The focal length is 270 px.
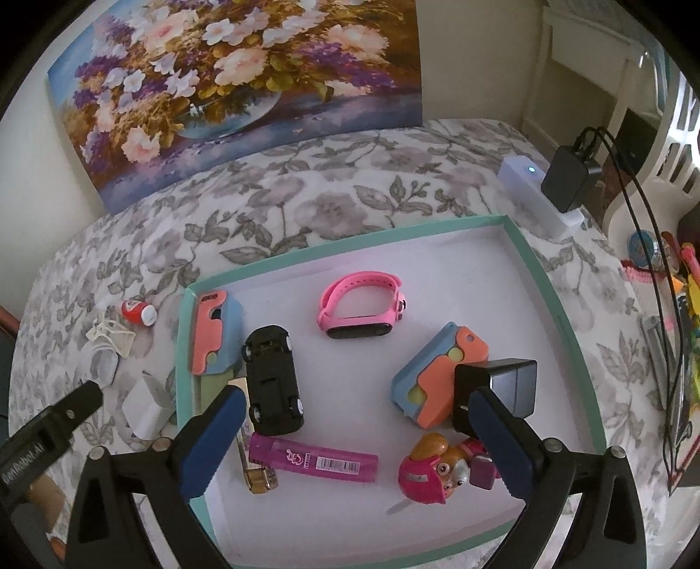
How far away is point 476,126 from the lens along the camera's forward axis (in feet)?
1.113

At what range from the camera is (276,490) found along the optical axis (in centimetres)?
15.3

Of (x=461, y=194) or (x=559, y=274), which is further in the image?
(x=461, y=194)

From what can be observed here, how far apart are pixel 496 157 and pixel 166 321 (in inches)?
17.93

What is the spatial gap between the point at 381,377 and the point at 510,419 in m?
0.114

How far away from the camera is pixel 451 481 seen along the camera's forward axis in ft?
0.389

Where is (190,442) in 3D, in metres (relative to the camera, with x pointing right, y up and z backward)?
(-0.051, -0.041, -0.064)

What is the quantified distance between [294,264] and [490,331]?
0.165 m

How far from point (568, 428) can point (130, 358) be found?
0.417 meters

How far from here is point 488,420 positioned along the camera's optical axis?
0.277ft

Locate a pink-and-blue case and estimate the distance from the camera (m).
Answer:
(215, 333), 0.190 m

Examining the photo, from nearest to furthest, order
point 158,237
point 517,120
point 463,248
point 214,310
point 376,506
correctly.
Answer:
point 376,506, point 214,310, point 463,248, point 158,237, point 517,120

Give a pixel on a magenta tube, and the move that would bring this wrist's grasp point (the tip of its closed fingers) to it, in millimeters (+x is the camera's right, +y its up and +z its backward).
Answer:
(315, 458), offset (-25, -54, -15)

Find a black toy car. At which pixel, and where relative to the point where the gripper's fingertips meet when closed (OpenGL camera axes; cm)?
(274,381), offset (-5.3, -1.1, -3.5)

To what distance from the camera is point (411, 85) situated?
0.280 metres

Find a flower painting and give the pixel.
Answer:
(236, 87)

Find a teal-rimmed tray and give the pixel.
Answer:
(350, 244)

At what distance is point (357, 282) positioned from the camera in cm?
21.1

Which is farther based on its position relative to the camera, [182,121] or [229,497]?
[182,121]

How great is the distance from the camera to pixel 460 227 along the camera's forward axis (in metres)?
0.212

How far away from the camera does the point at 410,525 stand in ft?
0.445

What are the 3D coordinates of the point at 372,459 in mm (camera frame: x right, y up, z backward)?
(11, -95, -151)

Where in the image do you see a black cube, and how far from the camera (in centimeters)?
(512, 385), 13.1 centimeters
